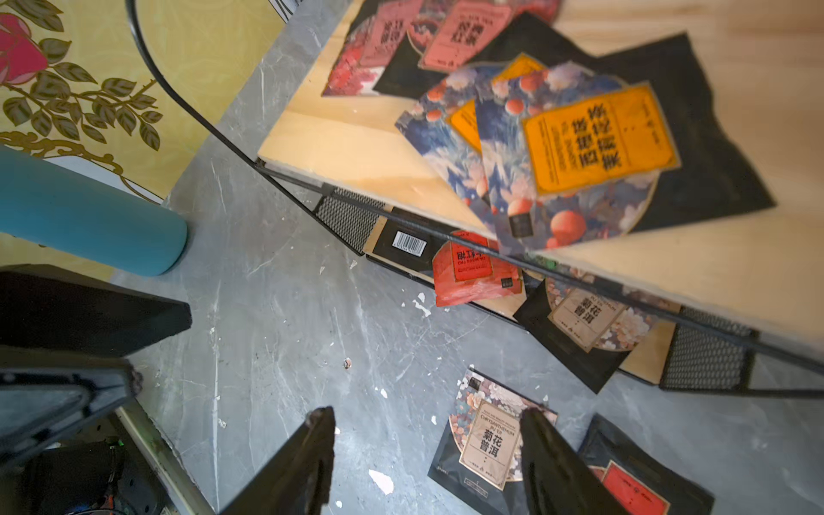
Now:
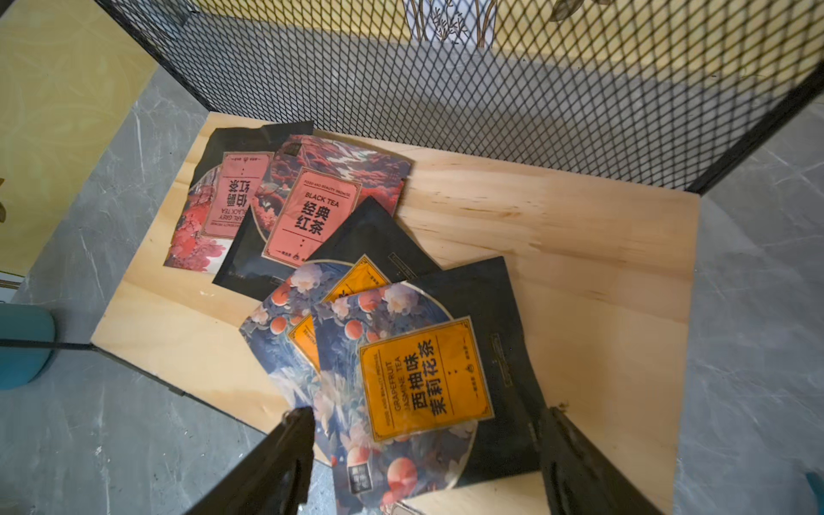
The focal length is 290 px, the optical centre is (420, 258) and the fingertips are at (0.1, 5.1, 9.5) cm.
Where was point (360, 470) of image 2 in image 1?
[521, 219]
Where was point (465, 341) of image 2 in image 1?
[644, 101]
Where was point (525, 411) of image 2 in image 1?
[718, 164]
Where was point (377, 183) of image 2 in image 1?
[533, 1]
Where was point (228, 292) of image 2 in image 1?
[383, 101]
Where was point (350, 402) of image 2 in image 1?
[512, 161]
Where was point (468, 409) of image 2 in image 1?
[647, 160]
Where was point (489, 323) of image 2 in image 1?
[670, 90]
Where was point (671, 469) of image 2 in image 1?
out of view
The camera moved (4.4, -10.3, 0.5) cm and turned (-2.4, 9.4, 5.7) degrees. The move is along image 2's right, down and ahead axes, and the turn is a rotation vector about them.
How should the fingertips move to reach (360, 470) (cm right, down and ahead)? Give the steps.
Match in image 1: (521, 219)
Lens distortion: small
Without the rotation = (521, 219) rotated by (2.4, -9.4, -5.7) degrees = (466, 201)
Parallax in y = 201 - 470 = -269 px
Pixels from centre = 201 - 258 = -57 px
Depth = (focal length * move down - pixels from centre * move ahead) / parallax = (290 * (-10.3) - (-57) * 0.5) / (-269) = (-2987 - (-28.5)) / (-269) = -2958.5 / (-269) = 11.0 cm
Right of the camera: about -2.3 cm
Down from the camera: about 7.5 cm
Offset = (right, down, depth) - fingertips = (-2.3, 7.5, 11.0) - (0.1, 5.1, 9.5) = (-2.4, 2.4, 1.5) cm
Between the fingers? no
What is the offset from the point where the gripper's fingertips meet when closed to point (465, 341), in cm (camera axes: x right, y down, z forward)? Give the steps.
Match in image 1: (644, 101)
Lens distortion: small
Without the rotation = (644, 101) rotated by (2.4, -9.4, -5.7) degrees = (565, 84)
Parallax in y = 84 - 341 = -257 px
Pixels from centre = 84 - 258 = -174 px
Depth = (focal length * move down - pixels from centre * move ahead) / parallax = (290 * (-10.3) - (-174) * 0.5) / (-257) = (-2987 - (-87)) / (-257) = -2900 / (-257) = 11.3 cm
Right of the camera: about 1.8 cm
Down from the camera: about 3.0 cm
Offset = (right, down, depth) - fingertips = (1.8, 3.0, 11.3) - (0.1, 5.1, 9.5) = (1.7, -2.1, 1.8) cm
Between the fingers? no
